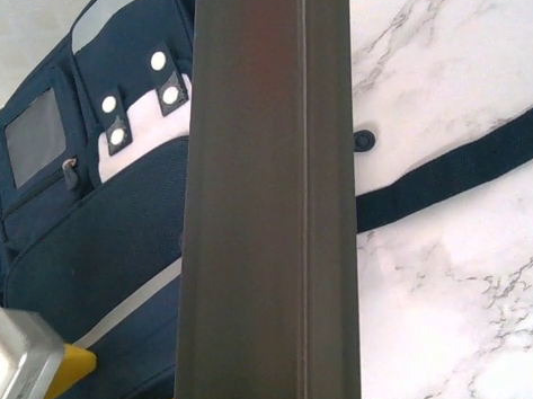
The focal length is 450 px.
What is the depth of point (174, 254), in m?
0.30
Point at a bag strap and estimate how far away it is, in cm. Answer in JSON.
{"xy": [464, 171], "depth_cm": 24.8}
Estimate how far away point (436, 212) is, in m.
0.26
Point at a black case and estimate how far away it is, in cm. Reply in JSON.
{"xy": [267, 200], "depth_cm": 6.6}
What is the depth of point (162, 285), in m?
0.31
